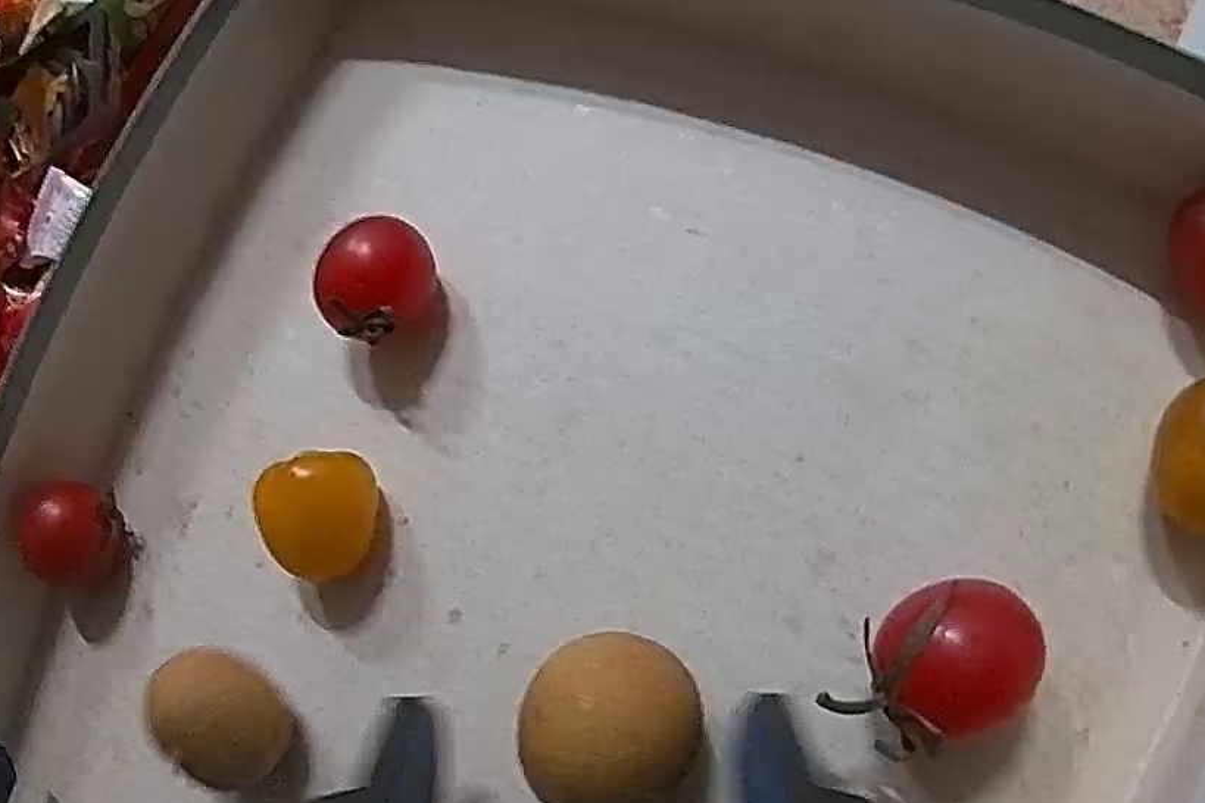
To set a cup down right next to the red tomato at x=372, y=278, which side of the image should it go on, right or left?

left

If the camera had to face away from the yellow tomato at x=315, y=505, which way would it rotate, left or right?

right

